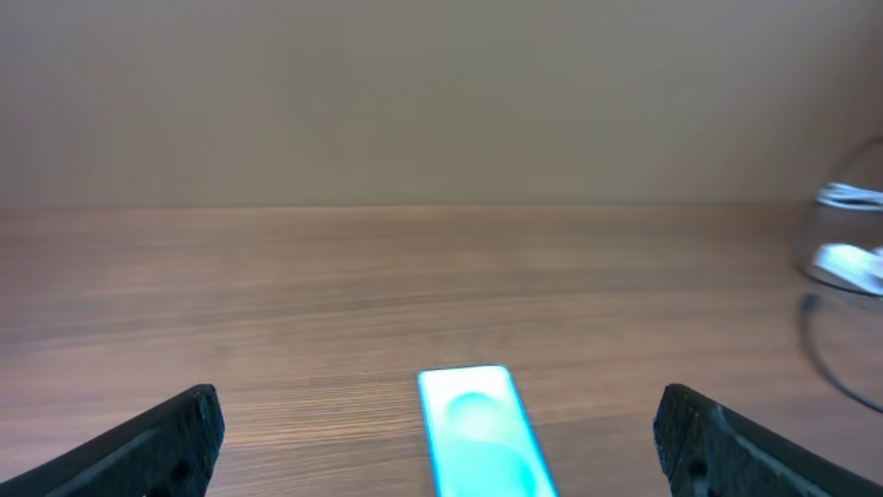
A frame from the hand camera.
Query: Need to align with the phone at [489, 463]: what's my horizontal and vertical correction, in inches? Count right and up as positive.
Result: [1.1, -6.6]
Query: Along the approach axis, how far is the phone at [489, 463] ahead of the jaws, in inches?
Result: 4.7
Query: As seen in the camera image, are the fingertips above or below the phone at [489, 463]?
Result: above
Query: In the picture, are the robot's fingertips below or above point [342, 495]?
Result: above
